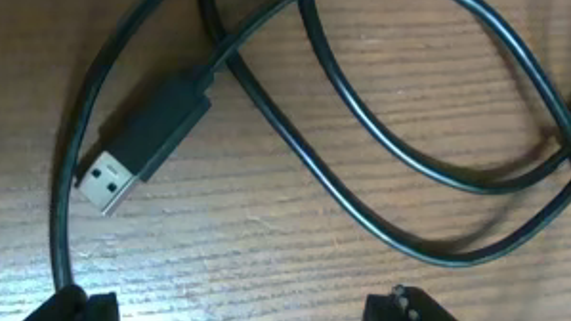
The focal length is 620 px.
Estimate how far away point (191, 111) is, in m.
0.16
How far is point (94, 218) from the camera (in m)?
0.16
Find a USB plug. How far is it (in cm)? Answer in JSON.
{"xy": [169, 113], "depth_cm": 16.0}
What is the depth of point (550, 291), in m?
0.20
